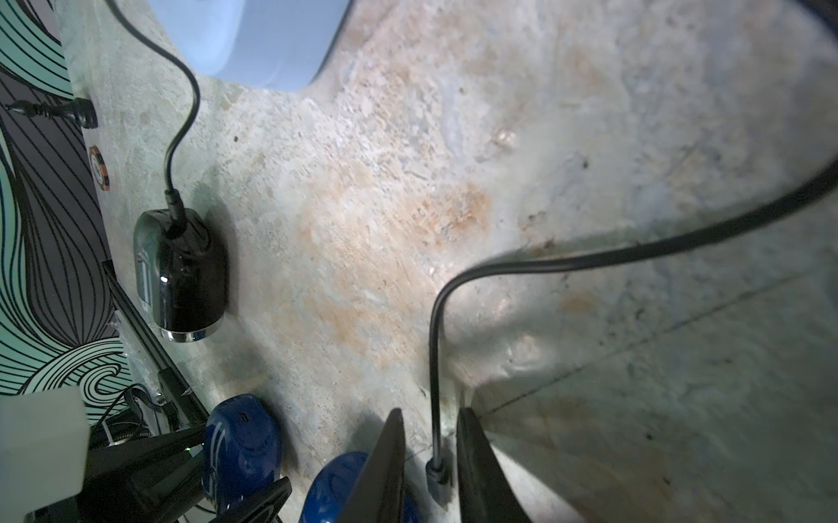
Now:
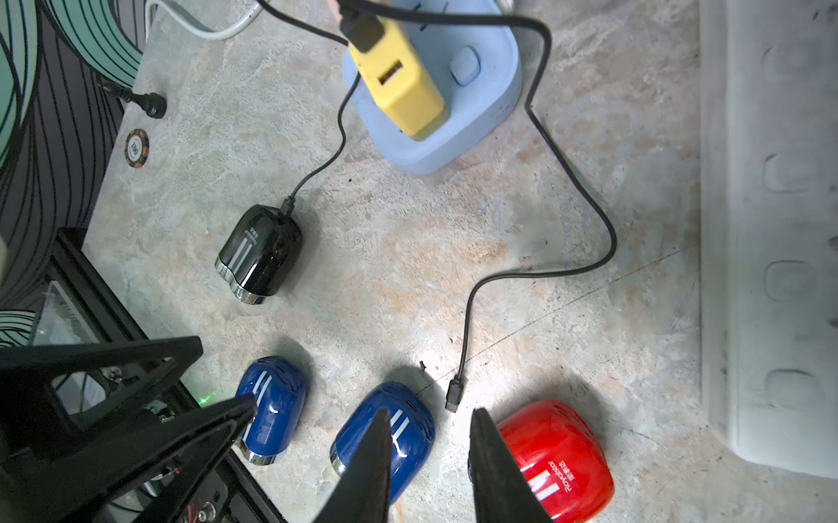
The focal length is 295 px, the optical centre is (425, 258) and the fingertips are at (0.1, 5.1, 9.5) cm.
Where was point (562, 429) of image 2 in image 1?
out of view
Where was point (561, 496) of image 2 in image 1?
out of view
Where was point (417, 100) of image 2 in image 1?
out of view
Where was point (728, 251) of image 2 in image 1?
out of view
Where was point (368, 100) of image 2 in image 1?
out of view
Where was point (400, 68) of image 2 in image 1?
out of view
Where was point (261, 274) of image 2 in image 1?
[174, 307]
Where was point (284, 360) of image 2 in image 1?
[253, 399]
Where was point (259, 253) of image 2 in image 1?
[160, 279]
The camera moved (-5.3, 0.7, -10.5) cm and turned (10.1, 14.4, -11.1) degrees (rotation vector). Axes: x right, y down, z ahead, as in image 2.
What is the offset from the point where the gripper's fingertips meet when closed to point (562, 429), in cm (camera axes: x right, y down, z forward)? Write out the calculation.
Match in image 1: out of view, so can't triangulate
Estimated depth ≈ 15.2 cm
Right of the camera ≈ 7.0 cm
Down from the camera ≈ 8.2 cm
Offset = (right, down, depth) - fingertips = (7.0, 8.2, 15.2) - (0.1, 5.1, 9.5) = (6.9, 3.1, 5.7) cm
Between the fingers? no
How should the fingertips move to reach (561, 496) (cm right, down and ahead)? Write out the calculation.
Match in image 1: out of view, so can't triangulate
Estimated depth ≈ 14.6 cm
Right of the camera ≈ 6.7 cm
Down from the camera ≈ 11.0 cm
Offset = (right, down, depth) - fingertips = (6.7, 11.0, 14.6) - (0.1, 5.1, 9.5) = (6.6, 5.9, 5.1) cm
Between the fingers? no
